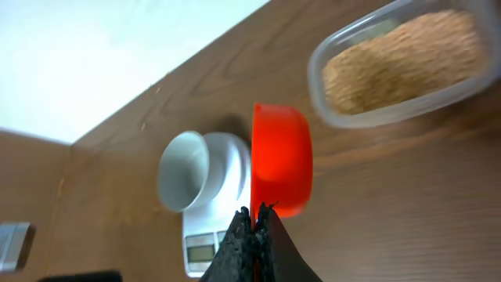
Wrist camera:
- Turned upside down by a half turn, would the image show the tan beans in its right half?
- No
- Which side edge of the image, left or right, would the tan beans reach if pushed sideways along the longest route out?
- Left
